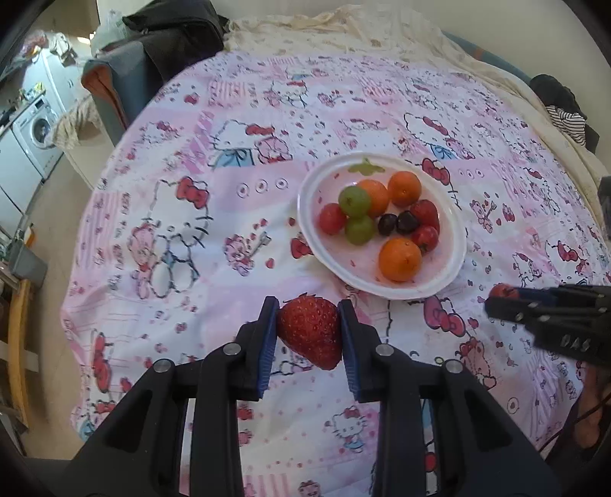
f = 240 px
Q: Which is farther from the spot the photo was taken from, point (285,351) or point (374,166)?
A: point (374,166)
Q: Which is the far one, point (261,381) or point (363,241)?
A: point (363,241)
Q: How far are point (285,351) and point (169,274) from each other? Round it. Write numbers in words.
A: thirteen centimetres
Q: What depth does the camera see point (238,117) at? Round it. Write numbers in words.
A: thirty-four centimetres
Q: Compared with point (169,274), is point (288,55) closer to the camera? Write 1 for yes and 0 for no.
A: 0
Q: What's the length of the vector from point (363,241) to point (374,166)? Round it. Write numbers in words.
A: twelve centimetres
Q: How far is point (238,117) away from point (261,381)? Round it. Write numbers in words.
A: thirty-eight centimetres
